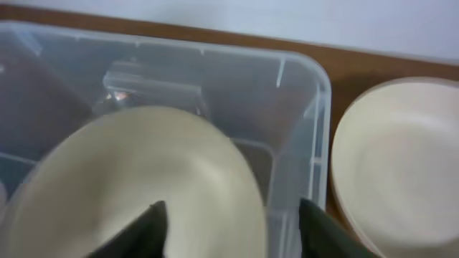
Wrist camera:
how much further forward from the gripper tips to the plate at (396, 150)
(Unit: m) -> 0.160
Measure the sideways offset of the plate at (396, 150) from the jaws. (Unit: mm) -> 193 right
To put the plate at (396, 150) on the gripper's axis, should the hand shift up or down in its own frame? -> down
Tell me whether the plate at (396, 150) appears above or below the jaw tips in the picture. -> above
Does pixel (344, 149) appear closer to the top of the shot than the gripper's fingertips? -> yes
